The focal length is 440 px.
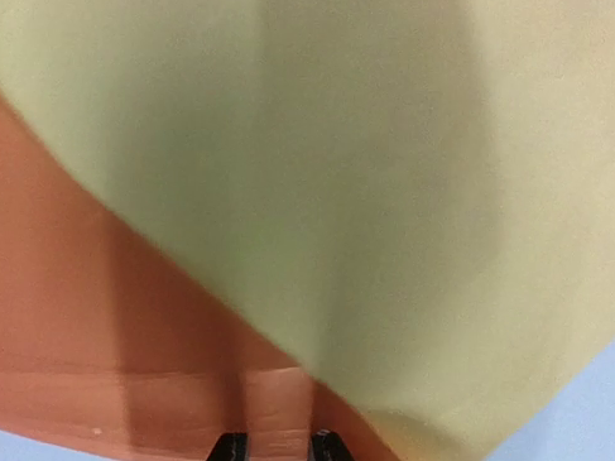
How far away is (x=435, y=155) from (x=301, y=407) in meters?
0.063

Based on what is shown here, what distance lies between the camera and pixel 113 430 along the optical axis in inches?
4.03

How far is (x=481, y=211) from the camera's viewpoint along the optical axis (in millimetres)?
86

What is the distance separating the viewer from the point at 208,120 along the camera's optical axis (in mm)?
90

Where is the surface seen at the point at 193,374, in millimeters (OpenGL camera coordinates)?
(-27, -34, -97)

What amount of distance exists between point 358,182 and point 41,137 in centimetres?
7.9

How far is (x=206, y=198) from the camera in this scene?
0.302ft

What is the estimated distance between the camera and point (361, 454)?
0.095m

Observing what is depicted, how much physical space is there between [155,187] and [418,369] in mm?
71

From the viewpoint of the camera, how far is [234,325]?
9.5cm

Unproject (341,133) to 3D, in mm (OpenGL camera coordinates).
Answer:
(7, 20, -87)

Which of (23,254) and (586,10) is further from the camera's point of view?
(23,254)

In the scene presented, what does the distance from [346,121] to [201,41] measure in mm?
37

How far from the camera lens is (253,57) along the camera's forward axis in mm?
87

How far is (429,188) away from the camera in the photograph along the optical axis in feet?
0.284

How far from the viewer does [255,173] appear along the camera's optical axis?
0.295ft

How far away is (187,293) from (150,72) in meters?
0.051

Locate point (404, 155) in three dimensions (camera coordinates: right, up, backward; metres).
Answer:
(0.020, 0.015, -0.086)

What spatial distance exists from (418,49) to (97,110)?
7.4 cm
